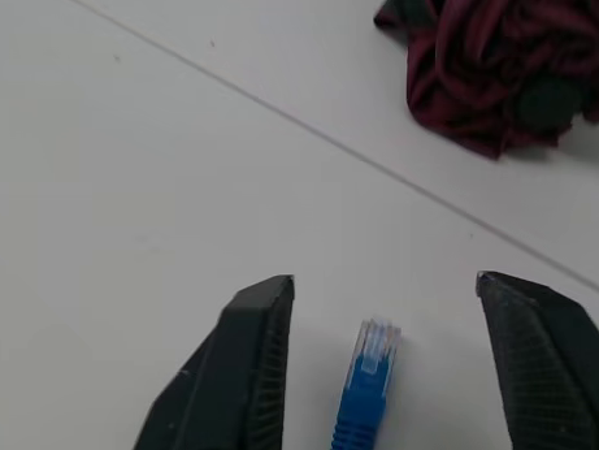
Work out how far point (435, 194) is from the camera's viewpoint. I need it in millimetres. 189 mm
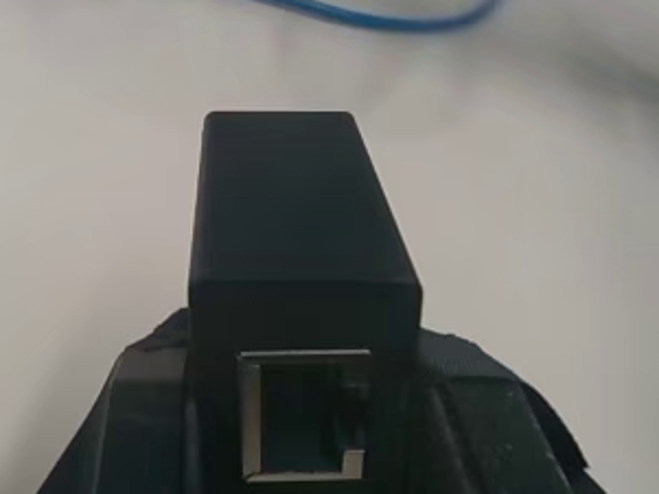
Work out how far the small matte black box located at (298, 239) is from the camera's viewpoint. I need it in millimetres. 80 mm
